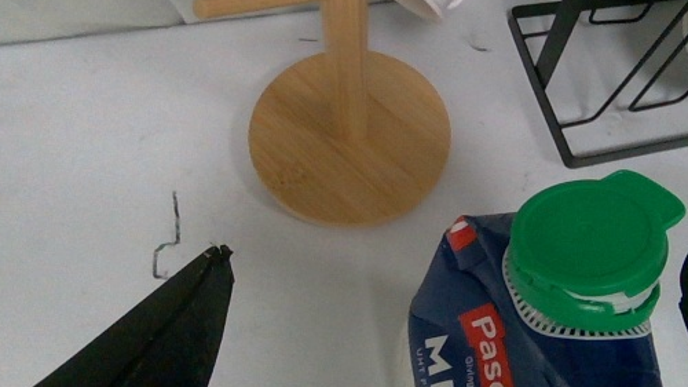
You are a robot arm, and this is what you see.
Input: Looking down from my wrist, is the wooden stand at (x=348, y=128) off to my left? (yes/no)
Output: Yes
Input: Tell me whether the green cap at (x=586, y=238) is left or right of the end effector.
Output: right
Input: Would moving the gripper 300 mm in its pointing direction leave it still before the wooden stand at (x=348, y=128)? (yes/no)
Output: No
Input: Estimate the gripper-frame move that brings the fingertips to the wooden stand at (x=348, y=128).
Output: Left: 36 mm, down: 88 mm, forward: 204 mm
